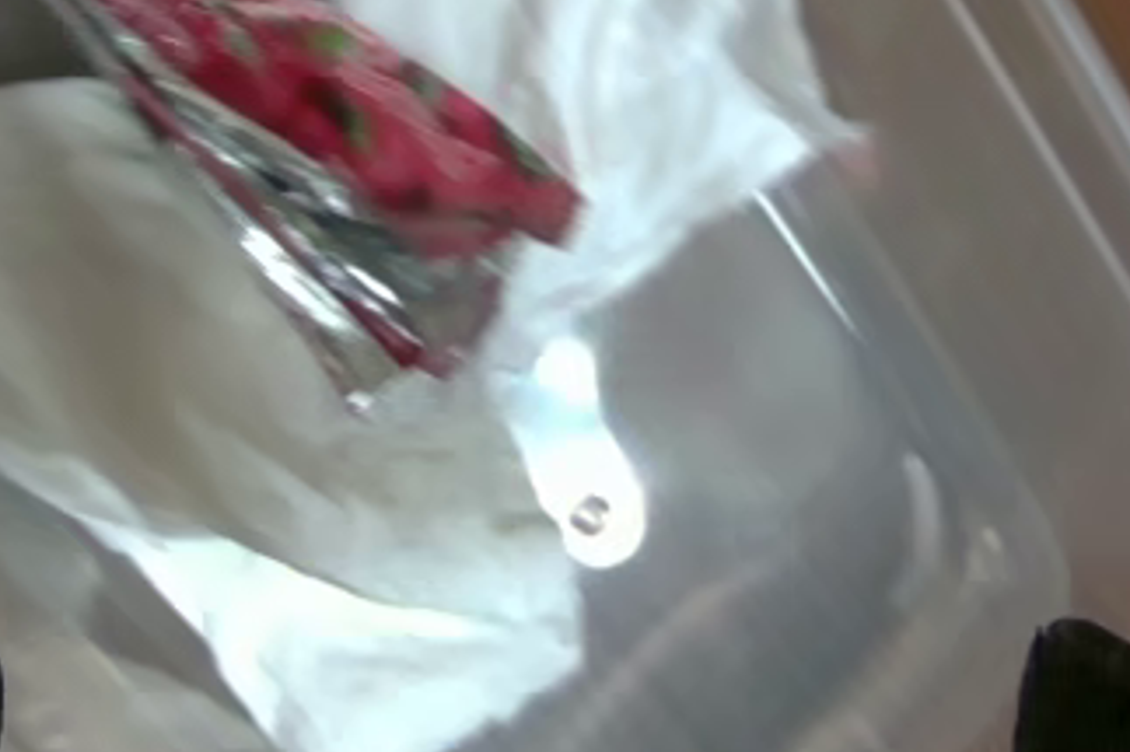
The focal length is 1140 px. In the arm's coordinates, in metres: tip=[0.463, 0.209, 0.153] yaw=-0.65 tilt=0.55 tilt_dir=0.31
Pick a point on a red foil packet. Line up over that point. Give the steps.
Red foil packet: pixel (376, 183)
Where the gripper would land: (303, 452)
Error right in the picture ≈ 0.011 m
Error up in the picture ≈ 0.046 m
Picture right, in the arm's axes = (cos(yaw), sin(yaw)) = (cos(-0.65), sin(-0.65)) = (0.796, -0.605)
Picture up, in the arm's axes = (-sin(yaw), cos(yaw)) = (0.605, 0.796)
Move = error right × picture right + error up × picture up = 0.011 × (0.796, -0.605) + 0.046 × (0.605, 0.796) = (0.037, 0.030) m
Goal = tip + move = (0.463, 0.209) + (0.037, 0.030) = (0.500, 0.239) m
Length of the move = √(0.037² + 0.030²) = 0.048 m
Lined up before the move (within 0.02 m)? 0.048 ≥ 0.02, so no
